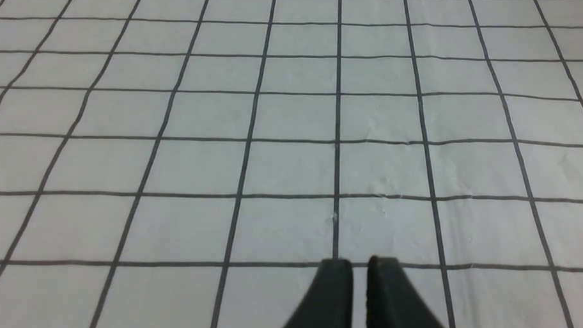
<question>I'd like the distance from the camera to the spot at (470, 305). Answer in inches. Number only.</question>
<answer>9.4</answer>
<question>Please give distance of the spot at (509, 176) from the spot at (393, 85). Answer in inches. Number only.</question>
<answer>3.6</answer>
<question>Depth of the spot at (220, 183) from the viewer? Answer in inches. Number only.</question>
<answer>11.6</answer>
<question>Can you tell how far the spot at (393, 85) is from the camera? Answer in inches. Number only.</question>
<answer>13.6</answer>
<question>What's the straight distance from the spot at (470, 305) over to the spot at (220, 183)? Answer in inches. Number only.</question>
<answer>5.3</answer>
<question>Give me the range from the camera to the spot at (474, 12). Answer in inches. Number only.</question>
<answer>15.8</answer>
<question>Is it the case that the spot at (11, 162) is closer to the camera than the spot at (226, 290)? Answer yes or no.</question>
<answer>no</answer>
